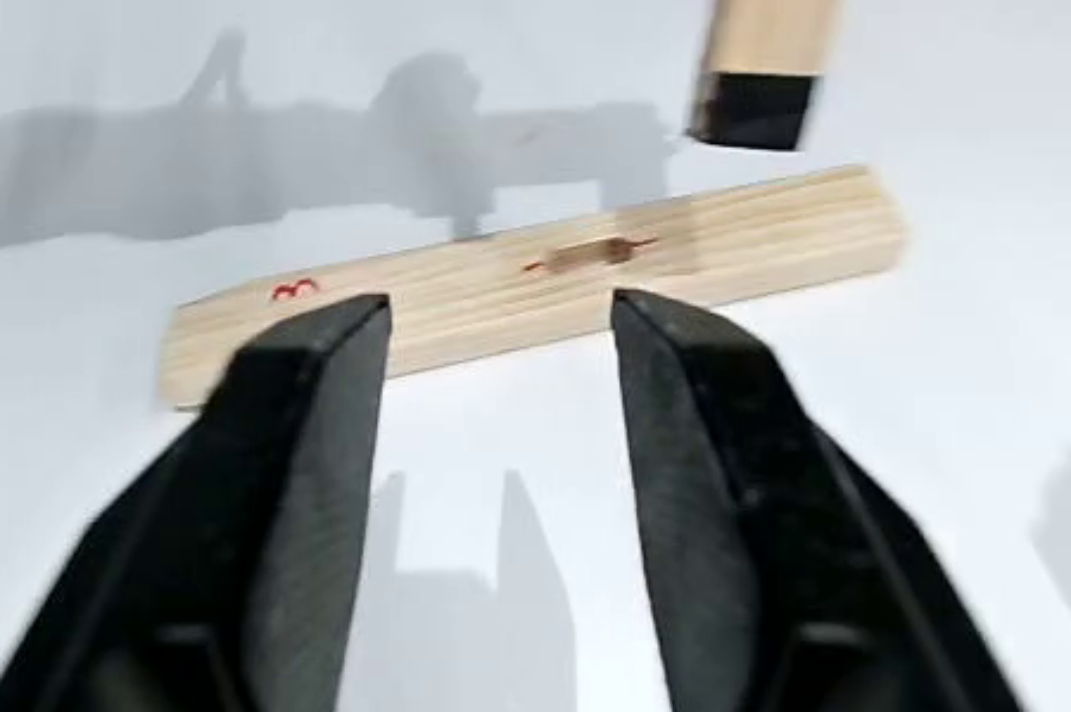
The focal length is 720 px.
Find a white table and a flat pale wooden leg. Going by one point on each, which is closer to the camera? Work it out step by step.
White table: pixel (24, 58), depth: about 33.3 cm
Flat pale wooden leg: pixel (763, 238), depth: about 23.8 cm
Compare the depths: 23.8 < 33.3
Answer: flat pale wooden leg
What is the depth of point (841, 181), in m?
0.251
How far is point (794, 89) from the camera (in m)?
0.158
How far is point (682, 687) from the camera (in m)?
0.068
